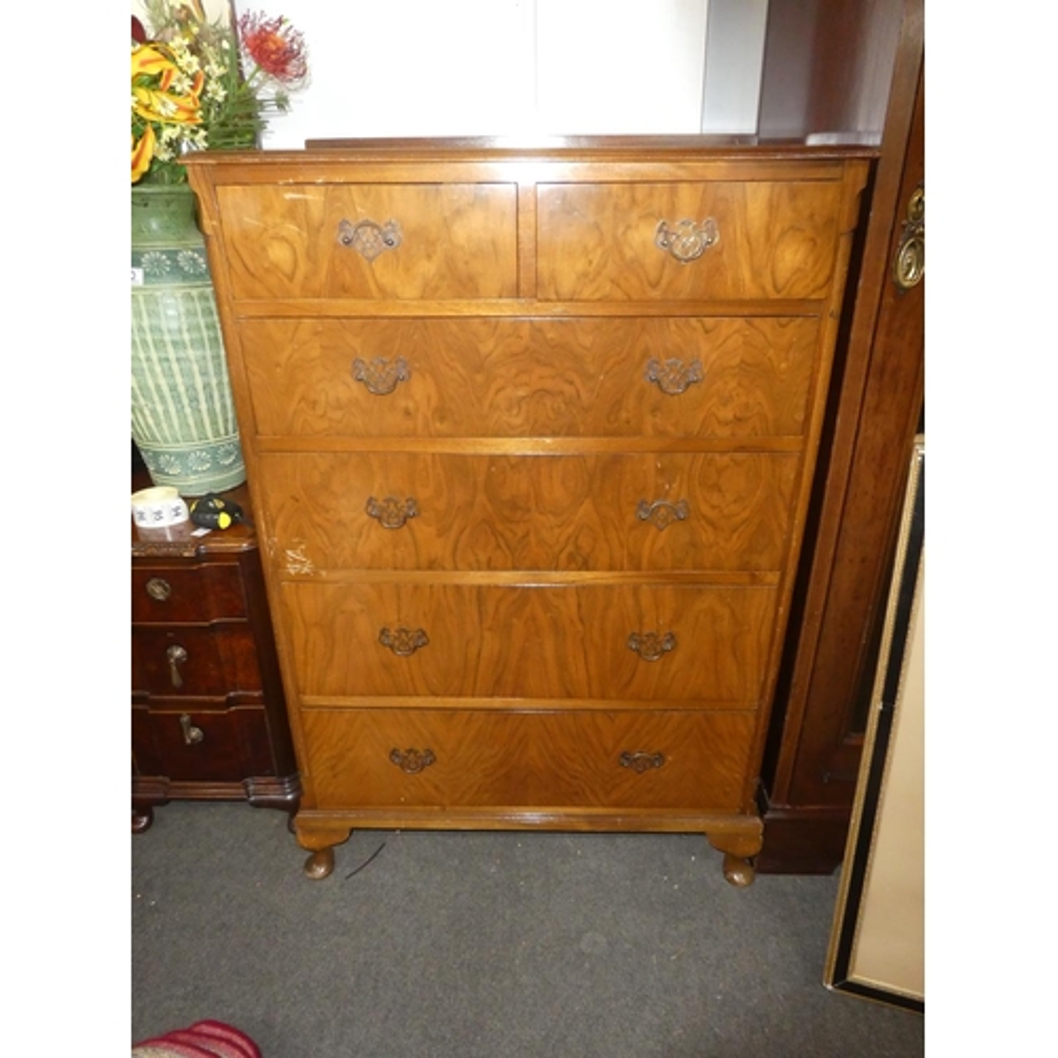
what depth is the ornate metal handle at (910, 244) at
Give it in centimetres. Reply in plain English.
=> From where the picture was taken, the ornate metal handle at (910, 244) is about 113.1 centimetres away.
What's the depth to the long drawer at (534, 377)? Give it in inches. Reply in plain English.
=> The camera is separated from the long drawer at (534, 377) by 47.6 inches.
